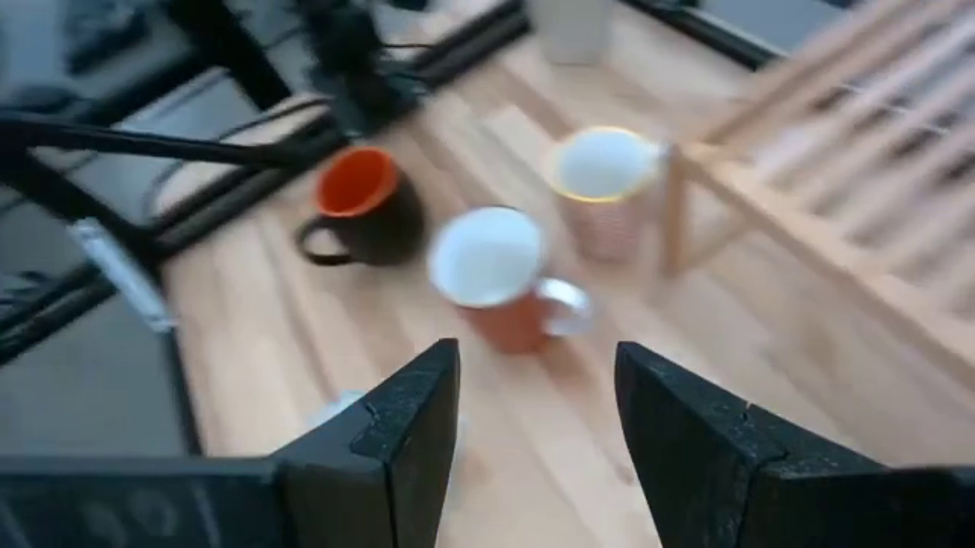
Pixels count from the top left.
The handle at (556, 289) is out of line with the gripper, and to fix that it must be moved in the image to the left.
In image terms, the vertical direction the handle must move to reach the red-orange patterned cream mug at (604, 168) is up.
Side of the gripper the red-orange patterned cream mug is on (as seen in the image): right
